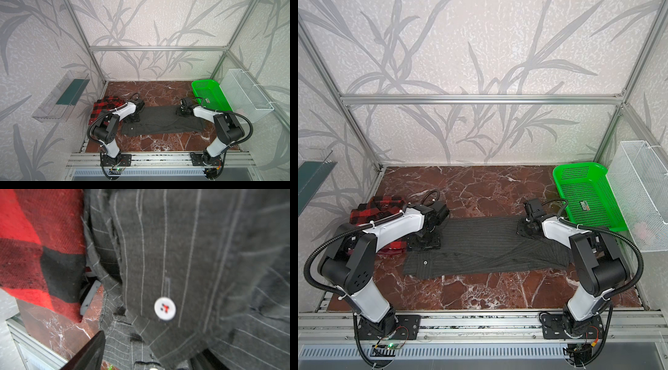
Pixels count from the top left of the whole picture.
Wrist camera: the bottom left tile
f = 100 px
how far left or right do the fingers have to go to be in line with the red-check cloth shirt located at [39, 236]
My estimate is 6.9cm left.
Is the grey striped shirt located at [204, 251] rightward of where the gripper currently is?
Yes
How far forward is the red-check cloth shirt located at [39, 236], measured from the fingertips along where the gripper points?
Approximately 1.2cm.
